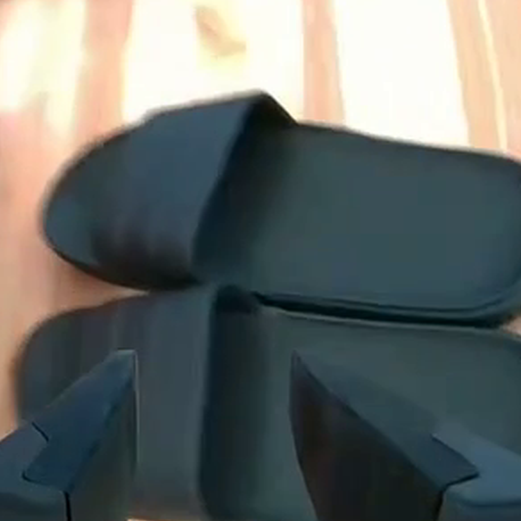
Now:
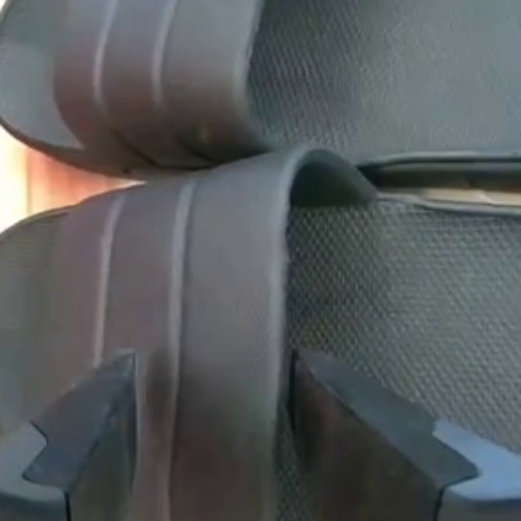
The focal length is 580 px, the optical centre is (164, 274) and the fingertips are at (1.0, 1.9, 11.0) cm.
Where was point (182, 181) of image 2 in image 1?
[156, 294]
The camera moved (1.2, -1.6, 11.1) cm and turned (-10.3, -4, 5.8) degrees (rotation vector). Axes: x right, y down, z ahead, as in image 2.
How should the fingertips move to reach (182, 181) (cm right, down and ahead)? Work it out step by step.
Match in image 1: (156, 294)
Lens distortion: too large to triangulate
Depth ≈ 12.3 cm
Right of the camera = (x − centre x) × depth ÷ focal length = (182 − 164) × 12.3 ÷ 580 = 0.4 cm
Down from the camera = (y − centre y) × depth ÷ focal length = (181 − 274) × 12.3 ÷ 580 = -2.0 cm
Offset = (right, down, depth) − fingertips = (0.4, -2.0, 12.3) − (1.0, 1.9, 11.0) = (-0.6, -3.9, 1.3) cm
Between the fingers? no
